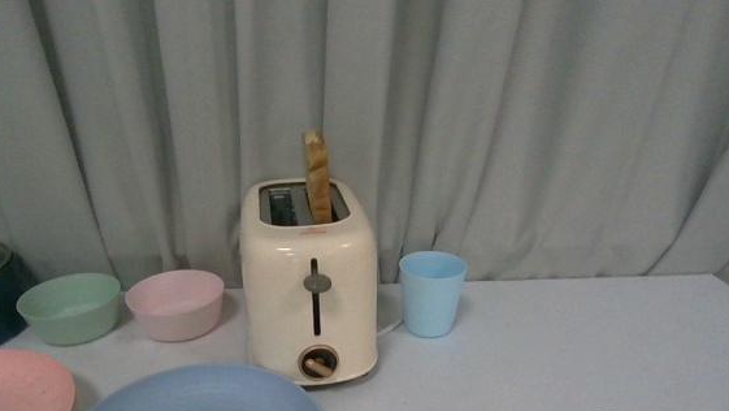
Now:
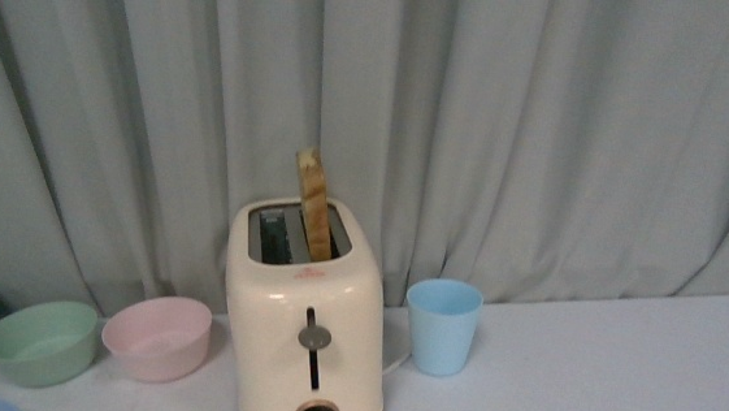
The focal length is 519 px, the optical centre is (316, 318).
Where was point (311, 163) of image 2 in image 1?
[315, 140]
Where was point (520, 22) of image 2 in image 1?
[496, 23]
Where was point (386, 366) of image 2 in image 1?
[381, 326]
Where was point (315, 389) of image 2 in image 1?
[317, 334]
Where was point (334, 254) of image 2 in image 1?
[334, 219]
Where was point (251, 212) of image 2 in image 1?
[261, 189]
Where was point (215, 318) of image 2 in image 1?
[226, 289]
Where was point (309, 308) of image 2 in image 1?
[313, 259]
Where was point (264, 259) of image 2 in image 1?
[273, 223]
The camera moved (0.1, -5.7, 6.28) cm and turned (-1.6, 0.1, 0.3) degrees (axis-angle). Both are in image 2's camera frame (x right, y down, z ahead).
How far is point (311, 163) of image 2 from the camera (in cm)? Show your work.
Same point in image 1: (315, 140)
Lens distortion: small
Without the rotation = (315, 140) rotated by (1.6, -0.1, -0.3) degrees = (313, 124)
Shift in y = 124 - 163 = -39 px
Pixels from centre = 124 - 318 = -194 px
Depth = (focal length * move down - pixels from centre * move ahead) / shift = (519 * (-5.7) - (-194) * 6.28) / (-39) = (-2958.3 - (-1218.32)) / (-39) = -1739.98 / (-39) = 44.6 cm
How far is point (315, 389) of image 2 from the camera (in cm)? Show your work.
Same point in image 1: (317, 334)
Lens distortion: small
Without the rotation = (317, 334) rotated by (1.6, -0.1, -0.3) degrees = (316, 319)
Shift in y = 319 - 389 = -70 px
Pixels from centre = 319 - 318 = 1 px
Depth = (focal length * move down - pixels from centre * move ahead) / shift = (519 * (-5.7) - 1 * 6.28) / (-70) = (-2958.3 - 6.28) / (-70) = -2964.58 / (-70) = 42.4 cm
